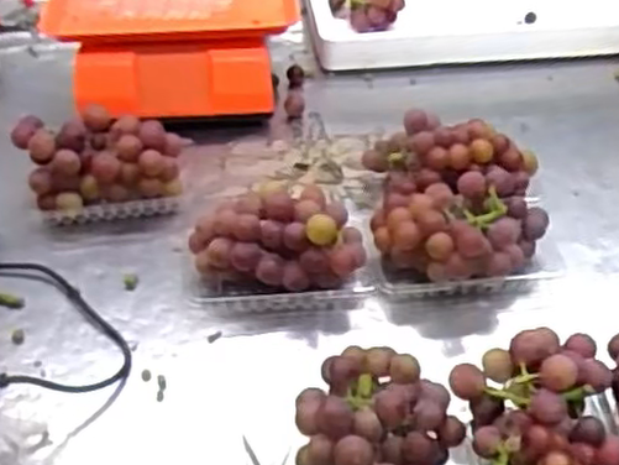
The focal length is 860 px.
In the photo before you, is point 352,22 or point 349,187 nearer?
point 349,187

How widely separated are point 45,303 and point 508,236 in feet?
1.438

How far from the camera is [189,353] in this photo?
2.541 ft

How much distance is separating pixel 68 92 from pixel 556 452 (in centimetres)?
77.2

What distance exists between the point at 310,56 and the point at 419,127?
34.5cm

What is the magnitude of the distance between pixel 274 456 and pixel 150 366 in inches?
5.77

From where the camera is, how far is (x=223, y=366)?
76.4cm

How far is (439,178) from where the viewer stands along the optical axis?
2.838ft

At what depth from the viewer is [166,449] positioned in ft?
2.252

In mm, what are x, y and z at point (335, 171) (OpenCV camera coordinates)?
(29, -69, 973)

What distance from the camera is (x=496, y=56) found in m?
1.137

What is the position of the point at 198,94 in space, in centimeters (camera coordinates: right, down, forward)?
(-13.1, -16.2, 101.6)

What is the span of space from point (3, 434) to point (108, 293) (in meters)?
0.180

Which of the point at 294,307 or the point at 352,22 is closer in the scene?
the point at 294,307

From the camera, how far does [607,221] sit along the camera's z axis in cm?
90.0

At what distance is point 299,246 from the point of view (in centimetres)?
77.3

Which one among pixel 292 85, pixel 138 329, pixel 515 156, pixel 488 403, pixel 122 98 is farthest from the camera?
pixel 292 85

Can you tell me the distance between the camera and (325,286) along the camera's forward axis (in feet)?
2.586

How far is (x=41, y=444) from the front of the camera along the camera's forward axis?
0.690 meters

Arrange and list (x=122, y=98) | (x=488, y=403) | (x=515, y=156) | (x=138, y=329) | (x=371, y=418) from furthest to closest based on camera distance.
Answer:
(x=122, y=98)
(x=515, y=156)
(x=138, y=329)
(x=488, y=403)
(x=371, y=418)

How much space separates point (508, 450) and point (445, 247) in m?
0.220

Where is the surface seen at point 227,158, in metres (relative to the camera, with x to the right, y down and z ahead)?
(-0.094, -0.084, 0.992)
